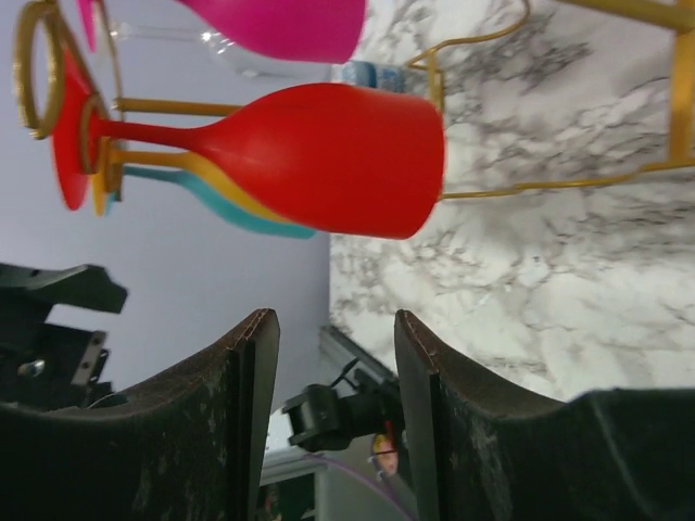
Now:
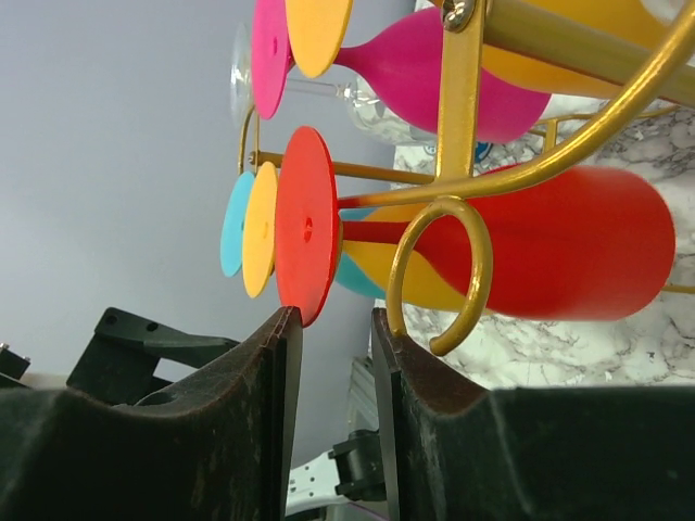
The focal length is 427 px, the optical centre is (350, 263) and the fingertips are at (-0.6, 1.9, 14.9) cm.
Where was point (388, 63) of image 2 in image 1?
out of view
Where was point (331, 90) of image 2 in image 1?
[191, 35]
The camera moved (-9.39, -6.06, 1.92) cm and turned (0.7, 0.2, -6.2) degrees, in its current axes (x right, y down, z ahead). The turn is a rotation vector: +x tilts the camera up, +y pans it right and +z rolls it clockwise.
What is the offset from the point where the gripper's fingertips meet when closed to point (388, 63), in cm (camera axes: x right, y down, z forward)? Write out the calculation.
Match in image 1: out of view, so can't triangulate
Depth by eye ≈ 24.5 cm
Right of the camera = (x − centre x) × depth / focal length = (388 − 350) × 24.5 / 427 = 2.2 cm
Down from the camera = (y − centre y) × depth / focal length = (63 − 263) × 24.5 / 427 = -11.5 cm
From the fingertips = (right, down, depth) − fingertips = (2.2, -11.5, 24.5) − (-0.6, 1.9, 14.9) = (2.8, -13.4, 9.6) cm
Between the fingers? no
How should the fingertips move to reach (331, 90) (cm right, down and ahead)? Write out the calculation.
Match in image 1: (191, 35)
Lens distortion: small
Without the rotation = (191, 35) rotated by (-0.7, -0.2, 6.2) degrees = (216, 26)
Shift in x = 216 − 331 = -115 px
Pixels from centre = 216 − 350 = -134 px
Depth = (focal length × move right − pixels from centre × move ahead) / shift = (427 × (-9.39) − (-134) × 1.92) / (-115) = (-4009.53 − (-257.28)) / (-115) = -3752.25 / (-115) = 32.6 cm
Right of the camera = (x − centre x) × depth / focal length = (331 − 350) × 32.6 / 427 = -1.5 cm
Down from the camera = (y − centre y) × depth / focal length = (90 − 263) × 32.6 / 427 = -13.2 cm
From the fingertips = (right, down, depth) − fingertips = (-1.5, -13.2, 32.6) − (-0.6, 1.9, 14.9) = (-0.9, -15.1, 17.7) cm
Between the fingers? no
